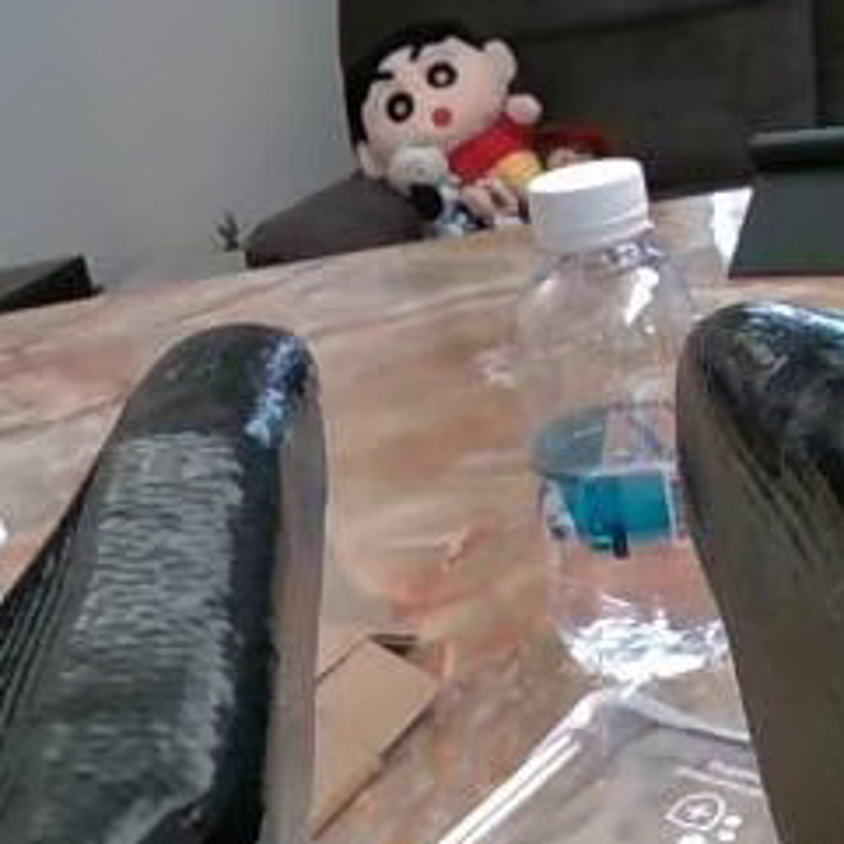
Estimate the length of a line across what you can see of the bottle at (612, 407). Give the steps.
Actual size ≈ 13.5 cm
Edge pixels: (591, 164), (636, 680)
Apparent size = sqrt((636 - 591)^2 + (680 - 164)^2) = 518 px
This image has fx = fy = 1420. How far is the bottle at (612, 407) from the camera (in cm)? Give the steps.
Distance from the camera = focal length * actual size / apparent size = 1420 * 13.5 / 518 = 37.0 cm
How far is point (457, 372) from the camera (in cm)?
68.4
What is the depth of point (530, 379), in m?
0.359
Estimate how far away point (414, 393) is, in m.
0.664
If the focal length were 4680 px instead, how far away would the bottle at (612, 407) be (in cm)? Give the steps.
Distance from the camera = focal length * actual size / apparent size = 4680 * 13.5 / 518 = 122.0 cm
